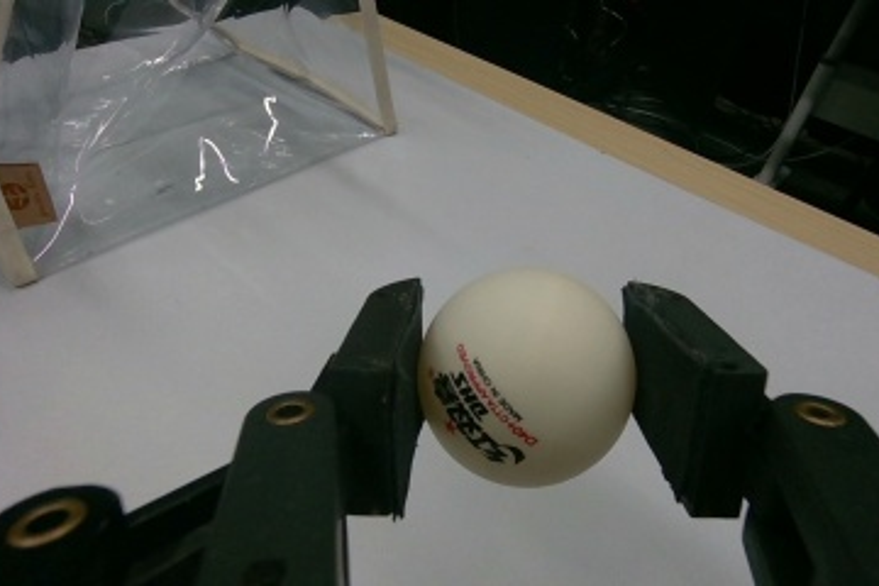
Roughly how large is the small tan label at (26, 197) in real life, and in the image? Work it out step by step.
Actual size: about 3.0 cm
Endpoints: (16, 165), (36, 226)
Apparent size = sqrt((36 - 16)^2 + (226 - 165)^2) = 64 px
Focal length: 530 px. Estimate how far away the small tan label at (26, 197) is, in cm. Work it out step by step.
Depth = focal length * actual size / apparent size = 530 * 3.0 / 64 = 24.8 cm
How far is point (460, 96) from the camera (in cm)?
45.3
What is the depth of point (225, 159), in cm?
35.8
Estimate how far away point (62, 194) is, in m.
0.319
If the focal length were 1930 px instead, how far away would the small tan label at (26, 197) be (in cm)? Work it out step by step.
Depth = focal length * actual size / apparent size = 1930 * 3.0 / 64 = 90.5 cm
